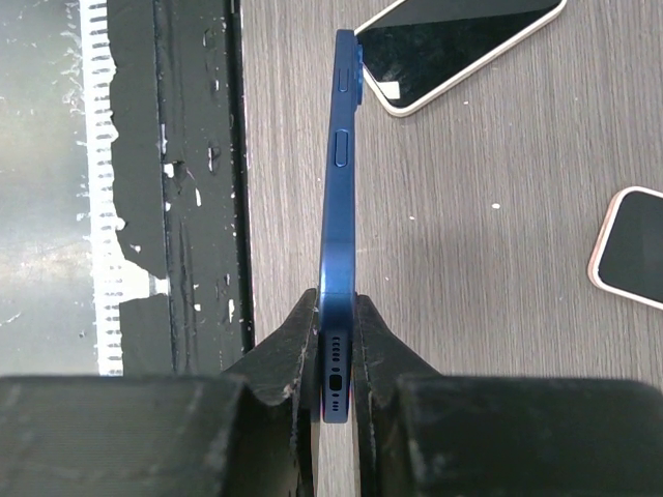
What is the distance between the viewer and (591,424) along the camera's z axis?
0.102 feet

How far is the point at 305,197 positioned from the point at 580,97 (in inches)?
8.54

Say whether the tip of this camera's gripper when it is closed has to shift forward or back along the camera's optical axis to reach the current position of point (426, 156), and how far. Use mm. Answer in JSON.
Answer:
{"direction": "forward", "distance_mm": 188}

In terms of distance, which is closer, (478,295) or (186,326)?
(478,295)

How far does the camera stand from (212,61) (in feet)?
1.20

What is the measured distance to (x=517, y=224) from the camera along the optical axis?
326 millimetres

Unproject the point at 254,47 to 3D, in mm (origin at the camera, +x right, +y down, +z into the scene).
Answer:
(-62, -162, 362)

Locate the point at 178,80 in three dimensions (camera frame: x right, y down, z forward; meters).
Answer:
(-0.125, -0.138, 0.371)

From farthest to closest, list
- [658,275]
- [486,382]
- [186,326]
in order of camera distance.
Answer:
[186,326] → [658,275] → [486,382]

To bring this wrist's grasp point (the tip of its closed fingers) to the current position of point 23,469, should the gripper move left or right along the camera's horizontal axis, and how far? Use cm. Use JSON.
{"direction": "left", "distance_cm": 2.3}

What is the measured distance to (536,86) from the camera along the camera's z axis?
324 millimetres

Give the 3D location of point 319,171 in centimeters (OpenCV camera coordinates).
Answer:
(-0.9, -6.0, 35.2)

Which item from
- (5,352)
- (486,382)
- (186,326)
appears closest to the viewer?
(486,382)

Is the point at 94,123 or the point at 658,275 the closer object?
the point at 658,275

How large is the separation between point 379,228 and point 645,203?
0.19m

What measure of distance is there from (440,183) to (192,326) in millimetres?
228

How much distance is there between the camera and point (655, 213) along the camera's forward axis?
0.30 m

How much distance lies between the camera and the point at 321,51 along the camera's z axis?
35.2cm

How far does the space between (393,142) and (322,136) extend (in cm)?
5.5

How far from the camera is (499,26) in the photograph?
0.32m

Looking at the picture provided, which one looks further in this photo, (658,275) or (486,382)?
(658,275)

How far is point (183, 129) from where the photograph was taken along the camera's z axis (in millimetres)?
370

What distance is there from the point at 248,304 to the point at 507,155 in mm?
232

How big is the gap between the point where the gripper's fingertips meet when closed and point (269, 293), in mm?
216

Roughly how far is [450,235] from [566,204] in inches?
3.40

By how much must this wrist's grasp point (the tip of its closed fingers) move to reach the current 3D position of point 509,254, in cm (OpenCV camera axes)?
(13.0, -1.3, 17.8)

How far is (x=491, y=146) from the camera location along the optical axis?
1.082ft
